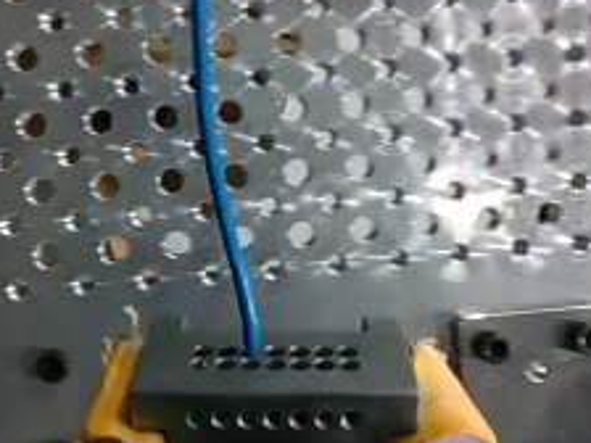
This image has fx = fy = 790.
Prompt: I need to know which is nearer the camera, the dark connector at (275, 402) or the spot at (164, 32).
Response: the dark connector at (275, 402)

Prompt: Tell me the distance from the viewpoint to the spot at (573, 396). Measure in centimeters.
Response: 26.2 centimetres

Prompt: Which one is more in the foreground, the spot at (291, 428) or the spot at (555, 185)?
Response: the spot at (291, 428)

Prompt: Give me the range from the camera to the spot at (375, 125). Measure in centimeters.
Response: 25.3 centimetres

Prompt: Taking depth into account, what's the distance between the spot at (555, 185) and the dark connector at (275, 402)? Measure in centimeters.
Response: 18.1 centimetres

